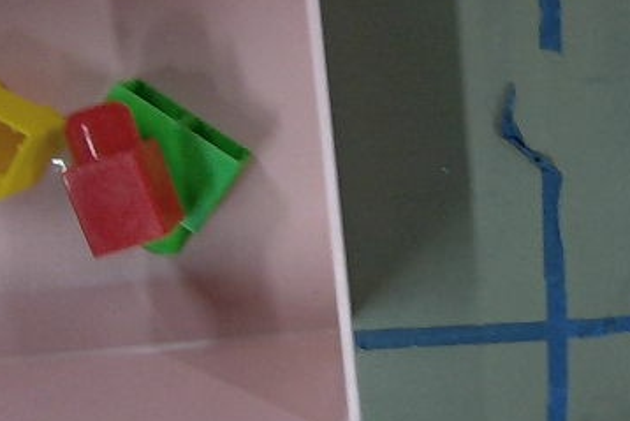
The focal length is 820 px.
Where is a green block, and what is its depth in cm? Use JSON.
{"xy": [206, 159], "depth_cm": 34.8}
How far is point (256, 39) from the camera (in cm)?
37.1
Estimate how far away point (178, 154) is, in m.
0.35
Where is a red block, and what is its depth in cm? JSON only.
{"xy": [117, 180], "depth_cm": 31.9}
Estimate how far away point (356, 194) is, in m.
0.39
